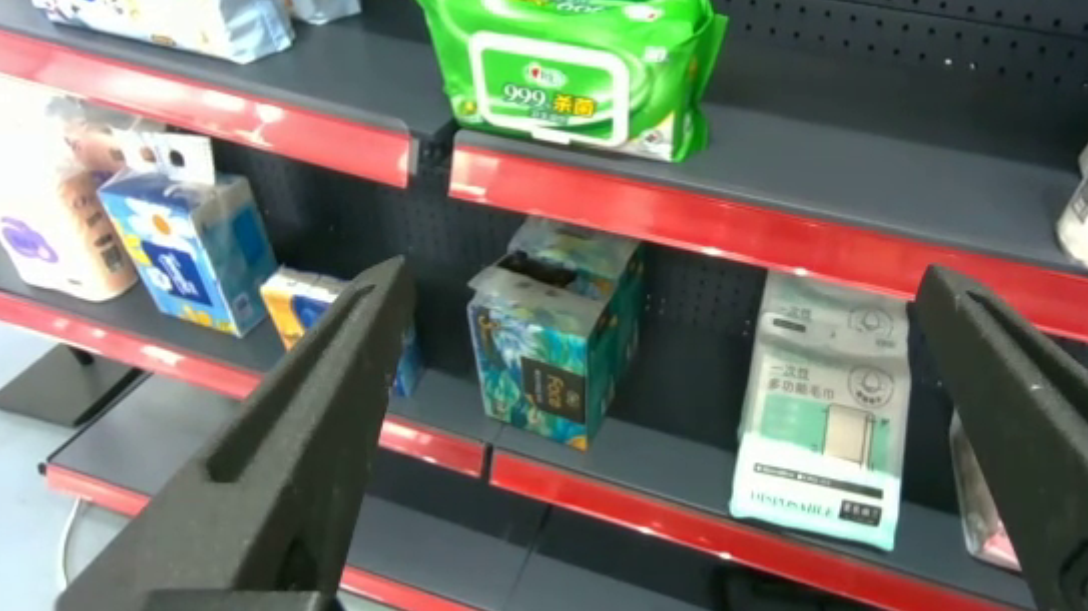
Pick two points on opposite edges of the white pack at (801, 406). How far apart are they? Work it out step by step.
True span: about 17.2 cm
Edge pixels: (745, 397), (907, 424)
Span in pixels = sqrt((907 - 745)^2 + (424 - 397)^2) = 164 px
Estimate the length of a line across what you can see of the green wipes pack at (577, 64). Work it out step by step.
True span: about 18.8 cm
Edge pixels: (435, 49), (708, 79)
Span in pixels = sqrt((708 - 435)^2 + (79 - 49)^2) = 275 px
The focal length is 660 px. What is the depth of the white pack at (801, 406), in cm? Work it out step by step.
Depth = focal length * true span / span in pixels = 660 * 17.2 / 164 = 69.2 cm
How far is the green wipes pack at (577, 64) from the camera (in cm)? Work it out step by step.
Depth = focal length * true span / span in pixels = 660 * 18.8 / 275 = 45.1 cm
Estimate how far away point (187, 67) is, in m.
0.518
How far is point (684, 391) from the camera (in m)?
0.813
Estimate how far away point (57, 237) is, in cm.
79.2
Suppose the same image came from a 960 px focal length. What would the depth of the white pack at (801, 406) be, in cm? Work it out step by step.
Depth = focal length * true span / span in pixels = 960 * 17.2 / 164 = 100.7 cm
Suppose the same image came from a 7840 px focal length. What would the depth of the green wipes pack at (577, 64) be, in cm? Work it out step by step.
Depth = focal length * true span / span in pixels = 7840 * 18.8 / 275 = 536.0 cm
